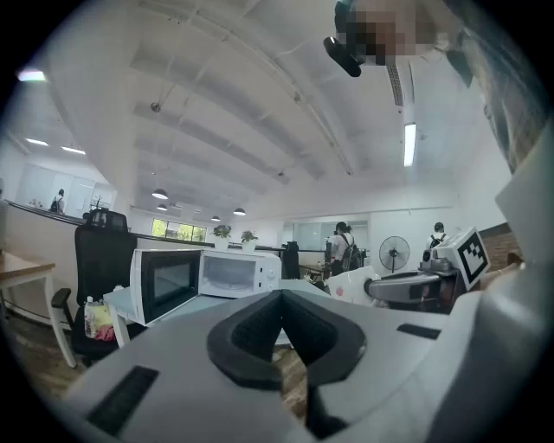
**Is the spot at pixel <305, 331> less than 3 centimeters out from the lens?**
No.

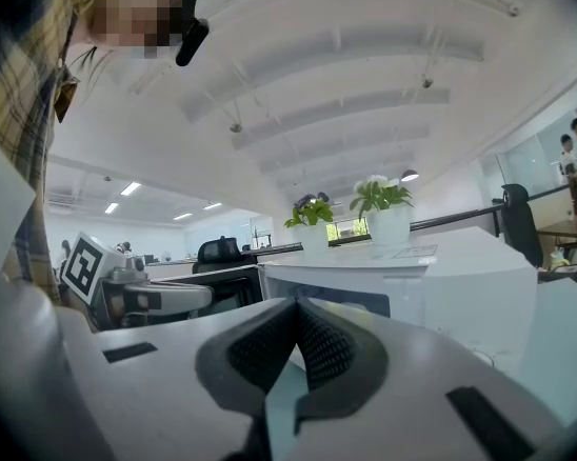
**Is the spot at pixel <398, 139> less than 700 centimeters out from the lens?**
Yes.

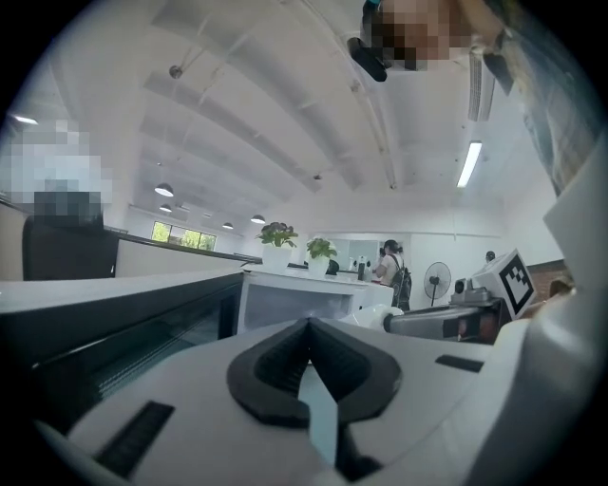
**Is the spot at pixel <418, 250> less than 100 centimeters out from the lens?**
No.

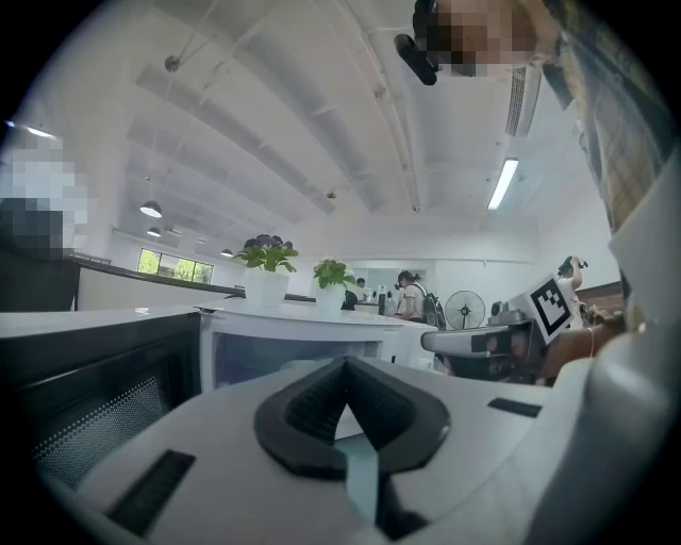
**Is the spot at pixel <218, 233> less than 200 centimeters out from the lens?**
No.

